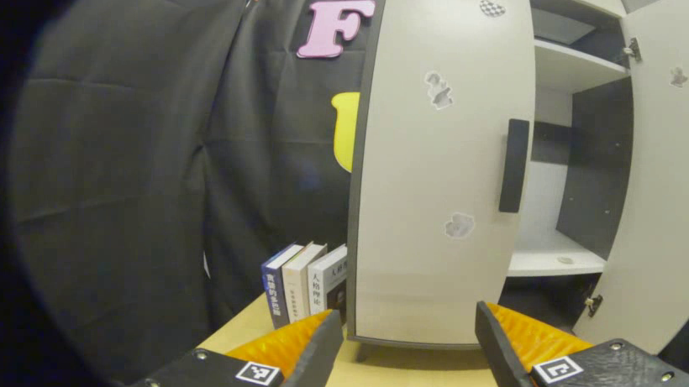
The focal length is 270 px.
Between the shelves located at (554,263) and the dark upright handle located at (513,164), the distance is 28.1 cm.
The distance between the camera and pixel (315,32) comes out to 89.0 cm.
Between pixel (265,148) and pixel (531,167), the distance is 87.8 cm.
